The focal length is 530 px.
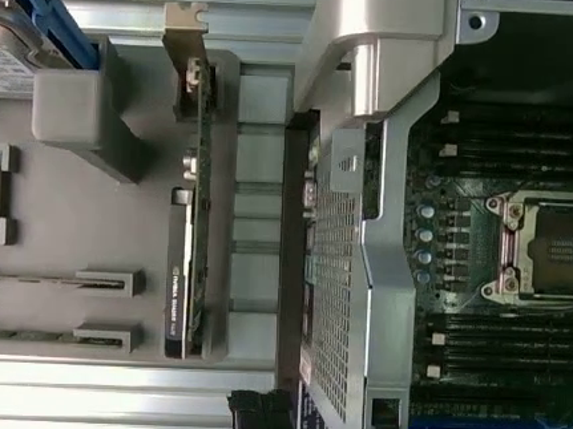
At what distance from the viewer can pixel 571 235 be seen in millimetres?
354

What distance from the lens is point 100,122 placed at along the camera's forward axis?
8.04 inches

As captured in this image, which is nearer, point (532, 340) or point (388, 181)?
point (388, 181)

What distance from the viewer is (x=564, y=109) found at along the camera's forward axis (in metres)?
0.357

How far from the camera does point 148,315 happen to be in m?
0.329

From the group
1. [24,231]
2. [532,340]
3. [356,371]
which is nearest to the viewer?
[356,371]

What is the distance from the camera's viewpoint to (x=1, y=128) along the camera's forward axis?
32.7 centimetres

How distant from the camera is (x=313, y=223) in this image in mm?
316

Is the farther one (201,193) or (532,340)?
(532,340)

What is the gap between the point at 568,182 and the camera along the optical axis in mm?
355

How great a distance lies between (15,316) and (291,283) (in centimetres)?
18.2

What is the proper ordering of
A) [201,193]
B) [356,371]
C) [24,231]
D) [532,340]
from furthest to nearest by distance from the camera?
[532,340]
[24,231]
[201,193]
[356,371]

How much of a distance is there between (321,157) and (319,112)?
2.6 centimetres

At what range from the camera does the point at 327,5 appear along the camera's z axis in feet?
0.685

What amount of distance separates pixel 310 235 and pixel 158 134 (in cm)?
11.8

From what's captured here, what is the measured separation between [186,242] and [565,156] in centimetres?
25.2

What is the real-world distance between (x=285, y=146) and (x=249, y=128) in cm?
3.1

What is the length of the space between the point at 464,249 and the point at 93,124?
9.64 inches

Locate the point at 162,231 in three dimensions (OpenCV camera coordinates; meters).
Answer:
(-0.080, 0.011, 0.334)

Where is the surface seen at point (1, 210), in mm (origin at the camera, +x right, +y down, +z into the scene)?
(-183, -3, 320)

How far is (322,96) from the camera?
10.98 inches

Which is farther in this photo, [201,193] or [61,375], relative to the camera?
[61,375]

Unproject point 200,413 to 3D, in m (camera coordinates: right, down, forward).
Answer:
(-0.058, 0.134, 0.339)
